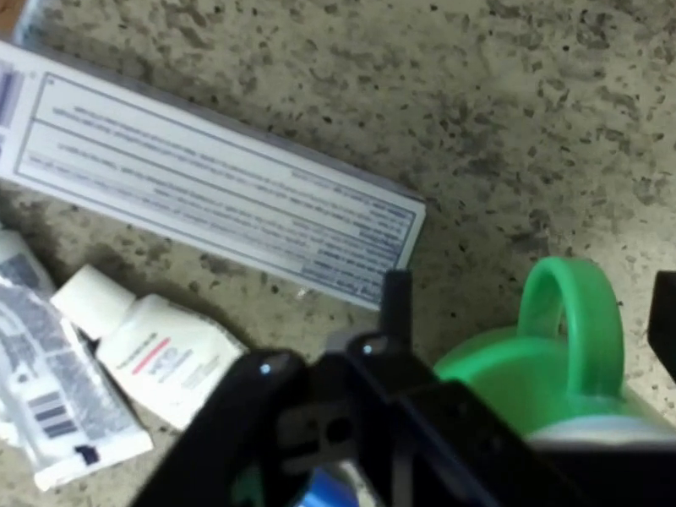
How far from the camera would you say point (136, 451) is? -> 22.1 centimetres
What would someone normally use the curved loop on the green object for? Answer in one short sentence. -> It is normally used as a handle for holding or lifting the object.
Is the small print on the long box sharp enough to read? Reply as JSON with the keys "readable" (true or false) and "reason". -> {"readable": false, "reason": "the small print is too blurry to make out"}
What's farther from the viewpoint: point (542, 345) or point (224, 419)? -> Point (542, 345)
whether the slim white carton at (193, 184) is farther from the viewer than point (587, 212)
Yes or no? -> No
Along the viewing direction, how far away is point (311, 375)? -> 11.9 centimetres
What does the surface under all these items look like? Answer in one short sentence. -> It is a greyish-beige surface speckled with irregular dark flecks.
